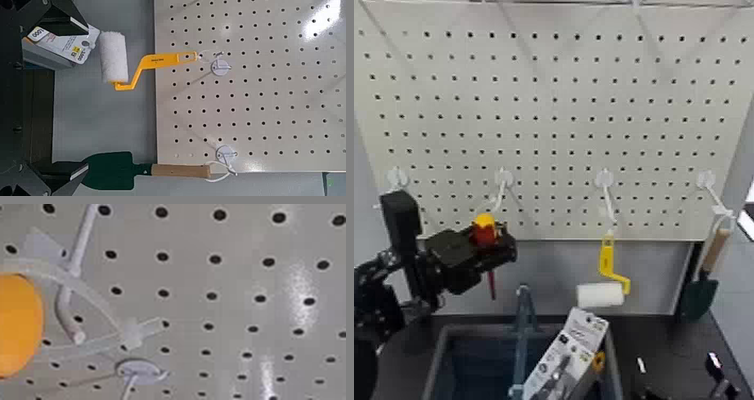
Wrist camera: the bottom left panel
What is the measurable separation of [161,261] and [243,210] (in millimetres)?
55

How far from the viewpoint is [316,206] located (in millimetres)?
196

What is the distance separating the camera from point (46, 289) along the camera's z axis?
0.834 ft

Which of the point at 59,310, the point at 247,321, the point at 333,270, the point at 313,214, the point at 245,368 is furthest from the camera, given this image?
the point at 245,368

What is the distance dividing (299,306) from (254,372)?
76mm

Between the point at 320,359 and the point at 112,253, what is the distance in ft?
0.531

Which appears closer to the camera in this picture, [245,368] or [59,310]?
[59,310]

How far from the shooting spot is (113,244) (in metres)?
0.223

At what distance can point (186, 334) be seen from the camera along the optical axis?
0.276 meters

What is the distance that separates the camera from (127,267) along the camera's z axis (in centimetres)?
23.4

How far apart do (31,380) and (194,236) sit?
20.4 cm

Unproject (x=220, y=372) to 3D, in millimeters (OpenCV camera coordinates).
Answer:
(36, 53, 306)

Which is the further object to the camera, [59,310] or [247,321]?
[247,321]

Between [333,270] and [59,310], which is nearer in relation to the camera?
[59,310]

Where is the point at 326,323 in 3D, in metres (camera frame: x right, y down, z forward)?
(0.096, 0.014, 0.256)

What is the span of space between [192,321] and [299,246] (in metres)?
0.085

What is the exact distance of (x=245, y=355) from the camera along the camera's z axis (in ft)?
0.944

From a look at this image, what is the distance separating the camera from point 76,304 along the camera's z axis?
26.2 centimetres

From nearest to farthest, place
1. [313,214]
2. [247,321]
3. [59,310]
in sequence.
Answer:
[59,310] < [313,214] < [247,321]

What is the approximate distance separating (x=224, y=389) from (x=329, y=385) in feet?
0.260

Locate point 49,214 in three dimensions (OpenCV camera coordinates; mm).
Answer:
(-64, -45, 211)

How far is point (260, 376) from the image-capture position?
1.005ft

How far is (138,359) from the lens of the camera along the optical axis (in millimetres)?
301
